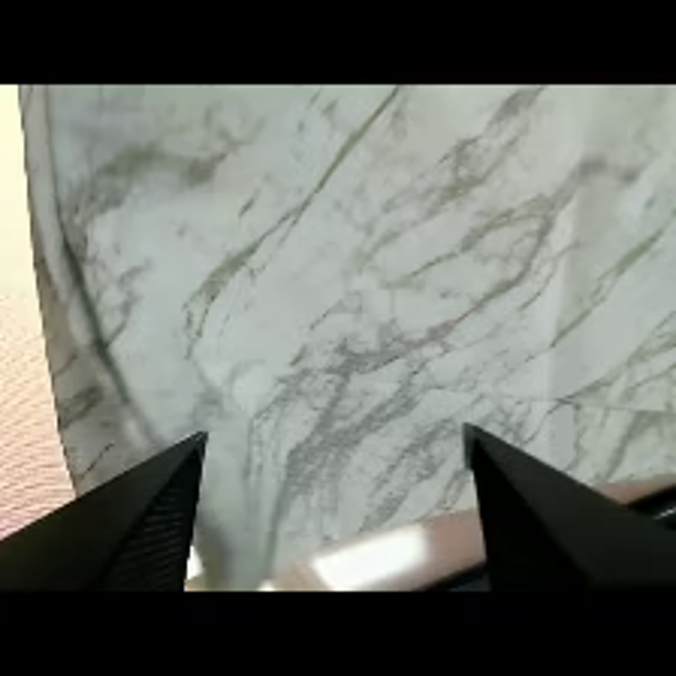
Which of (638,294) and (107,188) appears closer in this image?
(107,188)

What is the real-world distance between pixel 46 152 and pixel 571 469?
233mm

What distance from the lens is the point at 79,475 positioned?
216 millimetres

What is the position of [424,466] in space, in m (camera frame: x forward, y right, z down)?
(0.269, 0.040, 0.043)

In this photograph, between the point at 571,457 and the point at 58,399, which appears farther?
the point at 571,457

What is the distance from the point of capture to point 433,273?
9.75 inches

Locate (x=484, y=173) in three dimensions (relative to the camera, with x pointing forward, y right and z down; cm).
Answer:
(24.4, 5.7, -5.9)

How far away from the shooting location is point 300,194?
21.9cm

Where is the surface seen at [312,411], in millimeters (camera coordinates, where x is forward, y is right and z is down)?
(243, -1, 21)

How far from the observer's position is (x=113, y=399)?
0.214 m

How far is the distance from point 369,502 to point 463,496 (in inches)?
1.64

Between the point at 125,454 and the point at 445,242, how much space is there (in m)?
0.125

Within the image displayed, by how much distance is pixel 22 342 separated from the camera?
19.9 cm

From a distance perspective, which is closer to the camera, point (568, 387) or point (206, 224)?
point (206, 224)

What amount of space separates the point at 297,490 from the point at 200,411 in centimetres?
4.7

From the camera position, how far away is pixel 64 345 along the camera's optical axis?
0.204 m

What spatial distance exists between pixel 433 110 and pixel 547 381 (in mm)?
116

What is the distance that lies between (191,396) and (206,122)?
0.267ft

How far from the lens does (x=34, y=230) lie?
19.3 cm

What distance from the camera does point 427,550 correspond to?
0.925ft

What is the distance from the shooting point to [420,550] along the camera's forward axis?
0.281m
